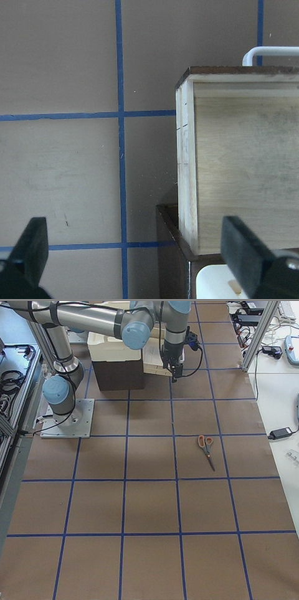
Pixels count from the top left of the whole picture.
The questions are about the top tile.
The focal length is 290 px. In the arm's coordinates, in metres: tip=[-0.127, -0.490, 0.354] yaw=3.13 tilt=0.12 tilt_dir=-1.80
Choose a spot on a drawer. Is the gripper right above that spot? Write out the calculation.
Drawer: pixel (245, 156)
Where the gripper would land: (119, 153)
Error right in the picture ≈ 0.172 m
Error up in the picture ≈ 0.006 m
Picture right, in the arm's axes = (cos(yaw), sin(yaw)) = (cos(3.13), sin(3.13)) = (-1.000, 0.012)
Picture up, in the arm's axes = (-sin(yaw), cos(yaw)) = (-0.012, -1.000)
Move = error right · picture right + error up · picture up = 0.172 · (-1.000, 0.012) + 0.006 · (-0.012, -1.000) = (-0.172, -0.004) m
New position = tip + move = (-0.127, -0.490) + (-0.172, -0.004) = (-0.299, -0.494) m
Distance to move = √((-0.172)² + (-0.004)²) = 0.172 m
Lined up (within 0.02 m)? 0.172 ≥ 0.02, so no
